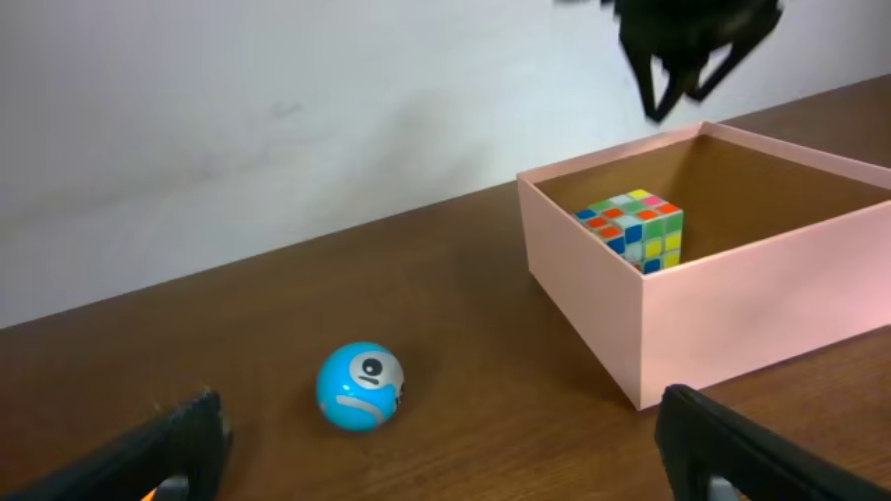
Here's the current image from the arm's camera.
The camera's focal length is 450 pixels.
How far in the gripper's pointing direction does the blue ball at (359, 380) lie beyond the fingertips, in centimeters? about 14.9 centimeters
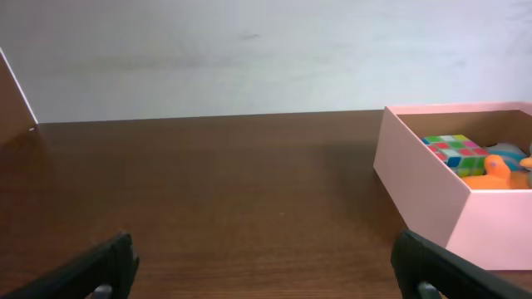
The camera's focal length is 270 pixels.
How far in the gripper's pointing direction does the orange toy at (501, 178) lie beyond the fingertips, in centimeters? about 17.0 centimeters
